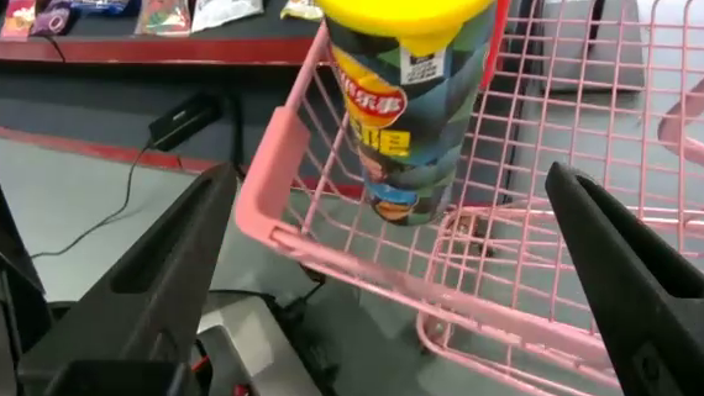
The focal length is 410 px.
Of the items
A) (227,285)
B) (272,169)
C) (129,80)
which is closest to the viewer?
(272,169)

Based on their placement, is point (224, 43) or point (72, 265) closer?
point (224, 43)

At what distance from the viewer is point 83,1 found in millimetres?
768

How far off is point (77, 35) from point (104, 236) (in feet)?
2.22

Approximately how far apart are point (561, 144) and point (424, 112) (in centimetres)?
88.3

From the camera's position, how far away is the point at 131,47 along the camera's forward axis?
0.73m

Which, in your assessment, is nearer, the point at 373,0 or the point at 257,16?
the point at 373,0

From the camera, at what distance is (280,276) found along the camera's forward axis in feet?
3.23

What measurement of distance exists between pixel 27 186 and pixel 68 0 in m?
0.90

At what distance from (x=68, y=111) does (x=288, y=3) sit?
45.12 inches

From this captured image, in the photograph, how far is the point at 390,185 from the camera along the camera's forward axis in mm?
235

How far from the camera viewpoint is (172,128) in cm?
111.6

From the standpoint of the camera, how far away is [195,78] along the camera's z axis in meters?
1.19

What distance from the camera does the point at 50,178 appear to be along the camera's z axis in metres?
1.40

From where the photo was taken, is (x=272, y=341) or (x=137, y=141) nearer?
(x=272, y=341)

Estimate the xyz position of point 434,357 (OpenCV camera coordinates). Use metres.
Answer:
(0.164, 0.320, 0.809)

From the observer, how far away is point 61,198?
1353mm

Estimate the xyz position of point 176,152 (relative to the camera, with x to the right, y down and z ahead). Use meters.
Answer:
(-0.499, -0.128, 1.143)

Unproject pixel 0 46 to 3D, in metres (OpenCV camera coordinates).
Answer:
(-0.784, -0.341, 0.901)

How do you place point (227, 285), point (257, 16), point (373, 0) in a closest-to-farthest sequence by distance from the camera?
point (373, 0) < point (257, 16) < point (227, 285)

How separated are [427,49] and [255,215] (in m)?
0.12

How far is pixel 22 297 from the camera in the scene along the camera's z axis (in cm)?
36.7

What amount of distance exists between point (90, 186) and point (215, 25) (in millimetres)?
964
